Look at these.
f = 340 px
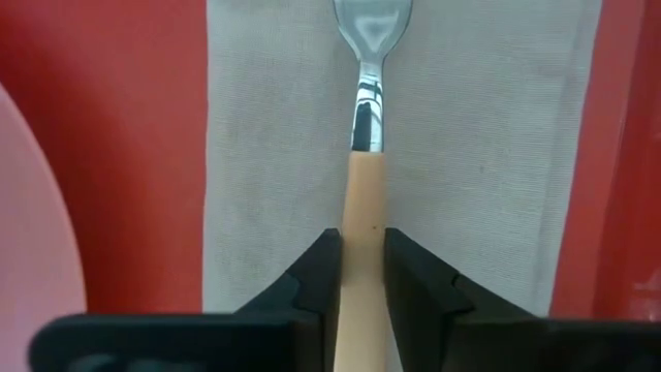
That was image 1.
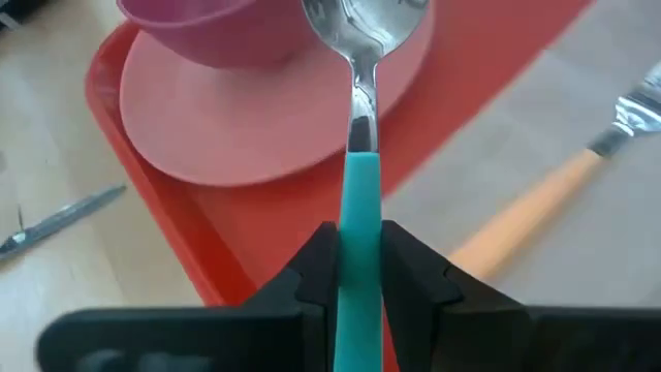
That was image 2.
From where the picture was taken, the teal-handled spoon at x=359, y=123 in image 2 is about 103 mm away.
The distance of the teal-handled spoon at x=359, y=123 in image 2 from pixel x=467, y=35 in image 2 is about 176 mm.
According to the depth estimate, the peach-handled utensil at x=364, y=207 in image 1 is 102 mm from the camera.
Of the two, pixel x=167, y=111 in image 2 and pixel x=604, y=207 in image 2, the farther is pixel x=167, y=111 in image 2.
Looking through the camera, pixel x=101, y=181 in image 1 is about 126 mm away.
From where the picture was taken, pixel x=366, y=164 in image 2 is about 100 mm away.
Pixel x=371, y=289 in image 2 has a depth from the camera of 91 mm.
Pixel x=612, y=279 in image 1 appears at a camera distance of 107 mm.
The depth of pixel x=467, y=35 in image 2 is 231 mm.
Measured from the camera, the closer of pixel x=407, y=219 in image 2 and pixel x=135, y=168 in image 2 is pixel x=407, y=219 in image 2.
